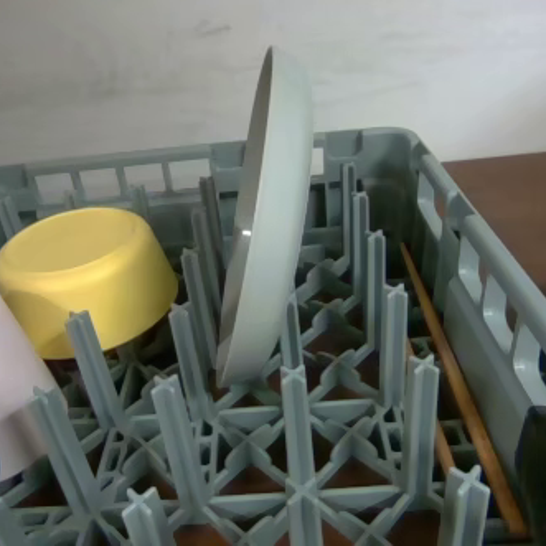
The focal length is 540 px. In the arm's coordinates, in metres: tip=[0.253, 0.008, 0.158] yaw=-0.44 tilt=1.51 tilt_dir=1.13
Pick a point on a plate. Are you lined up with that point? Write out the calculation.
Plate: pixel (268, 218)
Where the gripper would land, going straight down: below the picture
Offset right in the picture: about 0.002 m
Offset up in the picture: about 0.124 m
Picture right, in the arm's axes = (cos(yaw), sin(yaw)) = (cos(-0.44), sin(-0.44)) = (0.905, -0.426)
Picture up, in the arm's axes = (-sin(yaw), cos(yaw)) = (0.426, 0.905)
Move = offset right * picture right + offset up * picture up = 0.002 * (0.905, -0.426) + 0.124 * (0.426, 0.905) = (0.055, 0.111) m
Goal = tip + move = (0.253, 0.008) + (0.055, 0.111) = (0.308, 0.119) m
Length of the move = sqrt(0.055^2 + 0.111^2) = 0.124 m
Lined up (within 0.02 m)? 0.124 >= 0.02, so no
